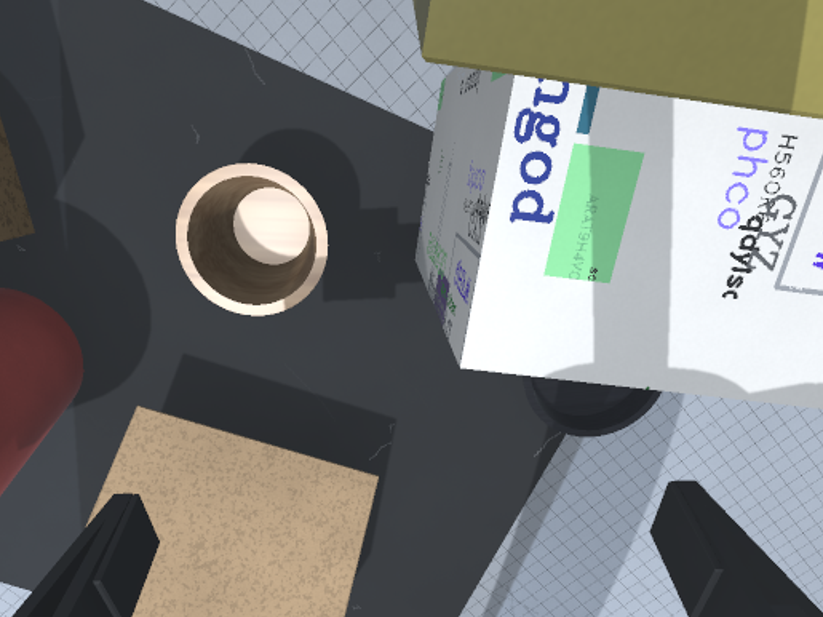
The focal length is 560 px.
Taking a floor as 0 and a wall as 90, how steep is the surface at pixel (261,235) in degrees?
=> 0 deg
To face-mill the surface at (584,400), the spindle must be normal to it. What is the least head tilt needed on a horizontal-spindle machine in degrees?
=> 90 deg
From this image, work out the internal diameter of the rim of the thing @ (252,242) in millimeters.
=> 44 millimetres
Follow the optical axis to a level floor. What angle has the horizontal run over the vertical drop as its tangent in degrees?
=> 16 deg
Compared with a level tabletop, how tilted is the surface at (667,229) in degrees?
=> 0 deg
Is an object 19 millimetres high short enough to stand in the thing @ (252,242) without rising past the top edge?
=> yes
